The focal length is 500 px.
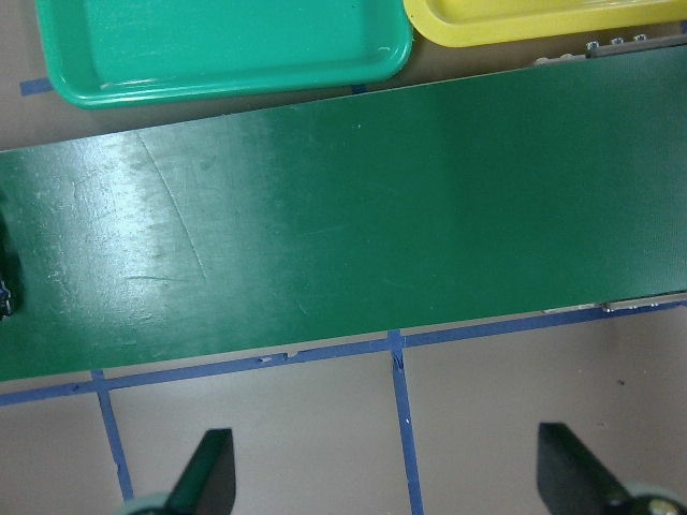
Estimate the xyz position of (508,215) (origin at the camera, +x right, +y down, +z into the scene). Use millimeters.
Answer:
(101, -27, 312)

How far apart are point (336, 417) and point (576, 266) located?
0.222 metres

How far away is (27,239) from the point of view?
322 millimetres

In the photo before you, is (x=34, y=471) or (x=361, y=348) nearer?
(x=361, y=348)

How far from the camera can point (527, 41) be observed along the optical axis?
1.172ft

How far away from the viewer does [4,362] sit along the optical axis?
336mm

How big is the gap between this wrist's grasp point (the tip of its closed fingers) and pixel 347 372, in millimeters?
248

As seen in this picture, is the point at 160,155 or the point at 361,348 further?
the point at 361,348

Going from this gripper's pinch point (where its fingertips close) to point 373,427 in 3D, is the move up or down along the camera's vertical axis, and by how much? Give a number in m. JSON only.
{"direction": "down", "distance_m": 0.083}

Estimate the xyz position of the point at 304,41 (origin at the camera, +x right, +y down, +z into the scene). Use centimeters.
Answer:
(-3.0, -15.5, 35.9)

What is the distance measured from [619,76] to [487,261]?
0.134m

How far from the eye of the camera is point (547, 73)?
0.975 ft

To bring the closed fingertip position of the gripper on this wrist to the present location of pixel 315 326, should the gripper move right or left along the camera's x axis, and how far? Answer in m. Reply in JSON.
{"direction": "left", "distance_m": 0.032}

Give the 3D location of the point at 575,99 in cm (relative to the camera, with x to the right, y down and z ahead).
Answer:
(13.8, -9.5, 29.9)

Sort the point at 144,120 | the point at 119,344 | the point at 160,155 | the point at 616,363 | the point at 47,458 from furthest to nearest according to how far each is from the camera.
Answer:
the point at 47,458 > the point at 616,363 > the point at 144,120 > the point at 119,344 > the point at 160,155

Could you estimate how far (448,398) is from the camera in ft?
1.335

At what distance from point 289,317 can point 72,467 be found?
0.868 ft

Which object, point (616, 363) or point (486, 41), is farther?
point (616, 363)

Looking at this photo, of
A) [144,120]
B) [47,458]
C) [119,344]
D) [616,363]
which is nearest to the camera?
[119,344]

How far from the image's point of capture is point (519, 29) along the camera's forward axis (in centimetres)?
33.0

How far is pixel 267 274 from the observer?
0.322 m

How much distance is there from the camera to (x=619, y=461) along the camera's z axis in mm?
414

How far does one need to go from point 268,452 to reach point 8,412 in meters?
0.223

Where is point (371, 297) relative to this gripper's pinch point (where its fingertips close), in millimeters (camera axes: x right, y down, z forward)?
(5, -32, 162)

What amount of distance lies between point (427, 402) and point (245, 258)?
0.648ft

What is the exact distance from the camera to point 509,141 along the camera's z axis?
30.4cm

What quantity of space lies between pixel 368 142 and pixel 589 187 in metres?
0.139
